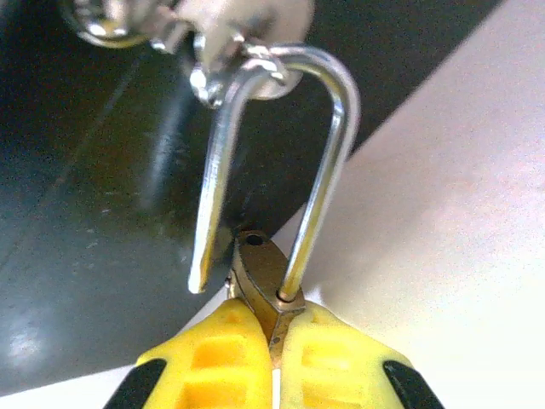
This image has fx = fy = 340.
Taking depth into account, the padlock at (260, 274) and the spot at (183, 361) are 3.2 centimetres apart.
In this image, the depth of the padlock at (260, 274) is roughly 9.0 centimetres.
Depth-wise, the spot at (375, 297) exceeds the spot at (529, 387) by 2.0 centimetres.
